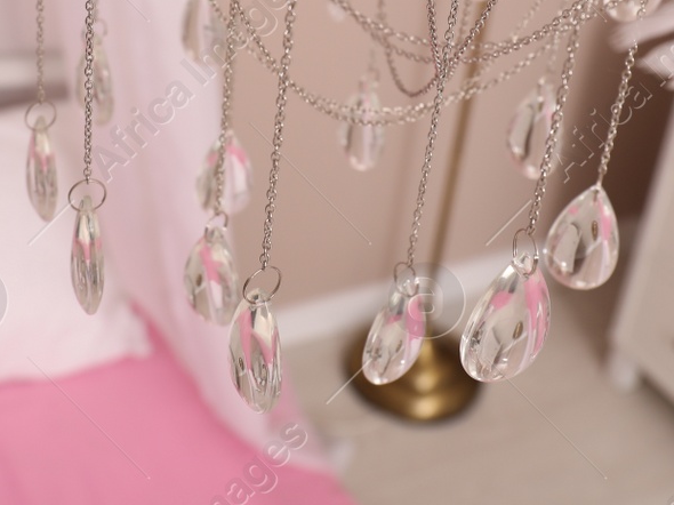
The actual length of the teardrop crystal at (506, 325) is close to 40 mm.
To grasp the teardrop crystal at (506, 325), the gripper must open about 23 mm.
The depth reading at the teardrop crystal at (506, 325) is 390 mm.
